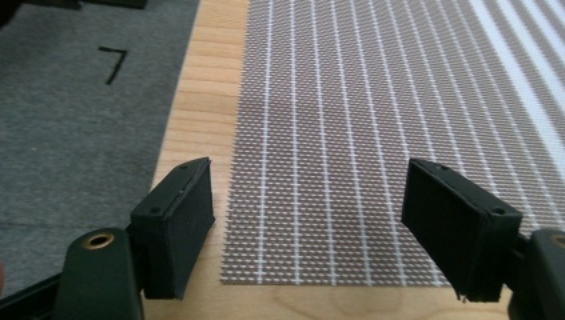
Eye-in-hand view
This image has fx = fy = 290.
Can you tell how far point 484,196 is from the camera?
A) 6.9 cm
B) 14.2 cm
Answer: A) 6.9 cm
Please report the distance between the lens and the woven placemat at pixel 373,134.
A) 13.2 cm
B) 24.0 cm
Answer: A) 13.2 cm
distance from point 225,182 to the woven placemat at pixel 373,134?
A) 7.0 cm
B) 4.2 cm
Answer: A) 7.0 cm
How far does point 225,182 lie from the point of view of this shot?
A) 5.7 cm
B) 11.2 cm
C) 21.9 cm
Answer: B) 11.2 cm
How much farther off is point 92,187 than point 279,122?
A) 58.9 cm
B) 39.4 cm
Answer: A) 58.9 cm
